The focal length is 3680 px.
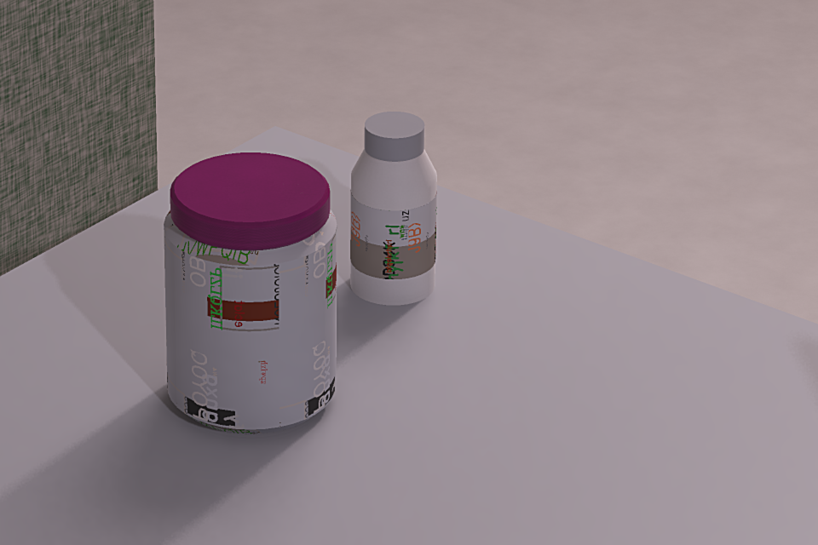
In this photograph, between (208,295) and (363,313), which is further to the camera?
(363,313)

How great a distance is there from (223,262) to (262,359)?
54 mm

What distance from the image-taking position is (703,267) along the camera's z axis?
349.2 cm

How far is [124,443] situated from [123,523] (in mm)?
70

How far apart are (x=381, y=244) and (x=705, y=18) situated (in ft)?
7.158

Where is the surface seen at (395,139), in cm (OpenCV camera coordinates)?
(-0.7, -6.6, 182.2)

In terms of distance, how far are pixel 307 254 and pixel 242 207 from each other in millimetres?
37

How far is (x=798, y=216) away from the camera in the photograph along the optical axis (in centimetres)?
358.5

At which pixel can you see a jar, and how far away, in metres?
(250,292), 1.705 metres

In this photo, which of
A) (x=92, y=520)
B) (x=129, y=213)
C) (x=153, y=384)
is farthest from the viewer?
(x=129, y=213)

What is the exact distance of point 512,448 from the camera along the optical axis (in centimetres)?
174.1

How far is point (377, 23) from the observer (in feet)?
12.998

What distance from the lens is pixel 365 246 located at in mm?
1849

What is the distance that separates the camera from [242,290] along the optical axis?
1705 millimetres

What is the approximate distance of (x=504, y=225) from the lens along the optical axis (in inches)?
76.24

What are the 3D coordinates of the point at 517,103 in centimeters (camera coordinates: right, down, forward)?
(11.2, -17.4, 379.6)

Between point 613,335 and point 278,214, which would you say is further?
point 613,335

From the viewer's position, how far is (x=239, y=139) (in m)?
3.716
